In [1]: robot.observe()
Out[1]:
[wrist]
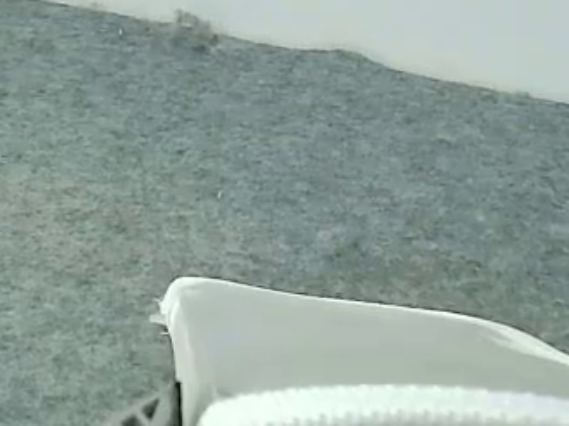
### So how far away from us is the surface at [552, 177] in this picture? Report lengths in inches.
17.6

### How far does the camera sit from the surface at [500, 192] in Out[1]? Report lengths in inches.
17.2

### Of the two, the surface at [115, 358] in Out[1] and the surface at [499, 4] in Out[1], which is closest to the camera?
surface at [115, 358] in Out[1]

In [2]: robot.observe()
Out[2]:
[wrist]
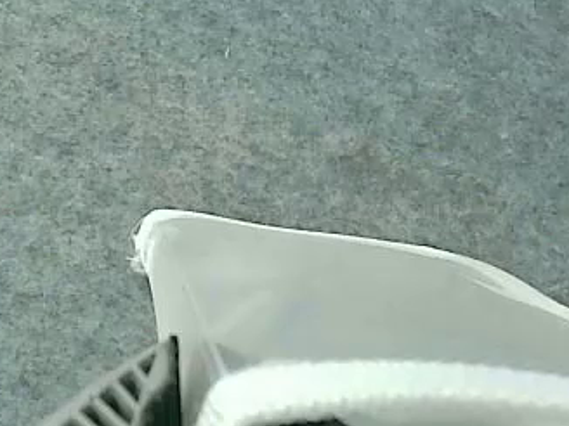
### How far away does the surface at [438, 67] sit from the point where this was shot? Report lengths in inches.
16.2

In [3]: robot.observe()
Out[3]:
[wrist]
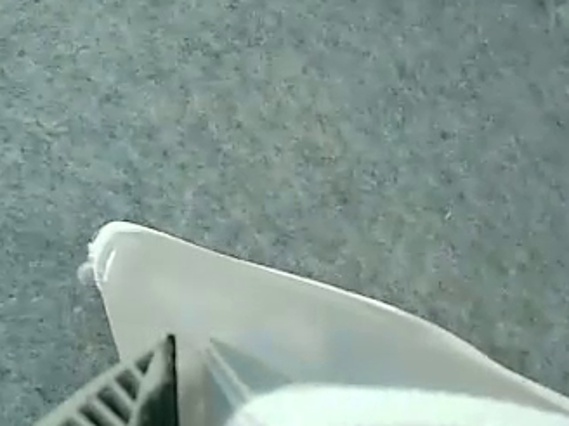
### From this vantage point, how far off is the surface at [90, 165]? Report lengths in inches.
12.5

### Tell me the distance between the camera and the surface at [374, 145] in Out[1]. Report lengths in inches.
18.3

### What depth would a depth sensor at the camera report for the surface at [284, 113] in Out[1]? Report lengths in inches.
19.1

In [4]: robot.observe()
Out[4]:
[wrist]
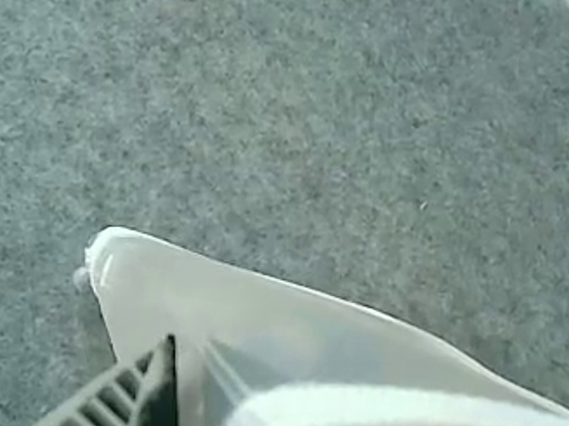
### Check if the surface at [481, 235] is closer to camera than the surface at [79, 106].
no

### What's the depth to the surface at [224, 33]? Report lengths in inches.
14.7

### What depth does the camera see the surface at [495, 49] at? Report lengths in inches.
16.9

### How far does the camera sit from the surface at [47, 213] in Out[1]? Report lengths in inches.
15.5

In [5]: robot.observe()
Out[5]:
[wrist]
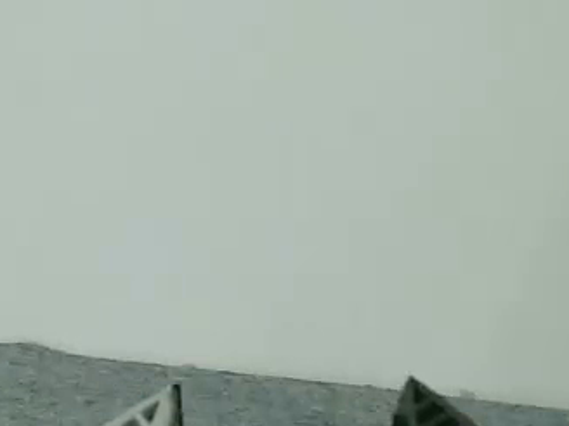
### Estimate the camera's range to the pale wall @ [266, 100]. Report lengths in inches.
21.6

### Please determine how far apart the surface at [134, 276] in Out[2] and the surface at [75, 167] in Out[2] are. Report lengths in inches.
2.3

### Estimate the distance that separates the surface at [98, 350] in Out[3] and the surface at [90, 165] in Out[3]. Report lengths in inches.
3.0

